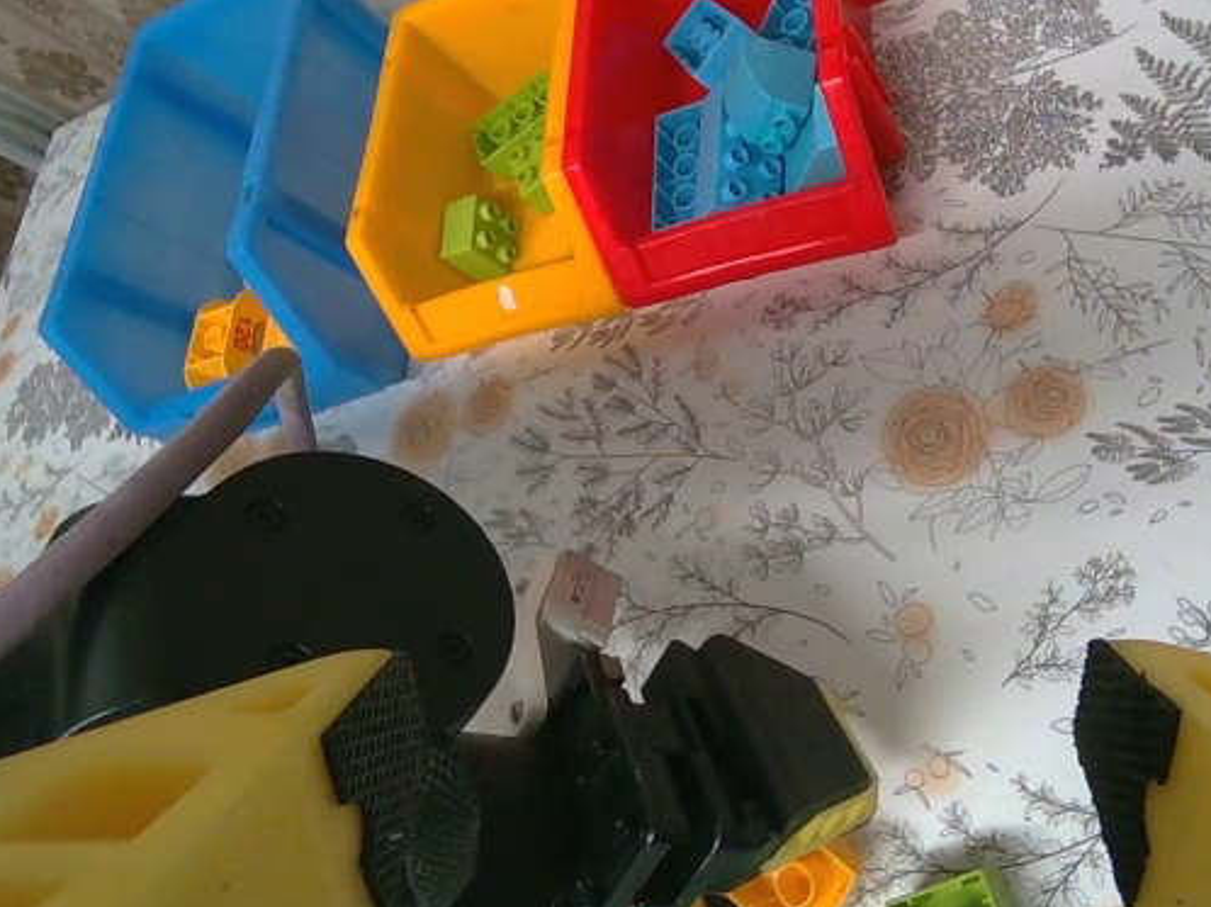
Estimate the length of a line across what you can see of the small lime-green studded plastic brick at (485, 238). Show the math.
Physical span ≈ 3.6 cm
Opposite edges: (443, 238), (516, 238)
Span in the image = 516 - 443 = 73 px
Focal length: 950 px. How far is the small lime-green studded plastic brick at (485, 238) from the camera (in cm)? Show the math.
Depth = focal length * physical span / span in the image = 950 * 3.6 / 73 = 46.8 cm
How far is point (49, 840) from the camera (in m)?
0.061
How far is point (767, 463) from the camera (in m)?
0.375
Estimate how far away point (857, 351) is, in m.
0.376
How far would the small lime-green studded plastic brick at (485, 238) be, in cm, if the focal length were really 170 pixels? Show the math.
Depth = focal length * physical span / span in the image = 170 * 3.6 / 73 = 8.4 cm
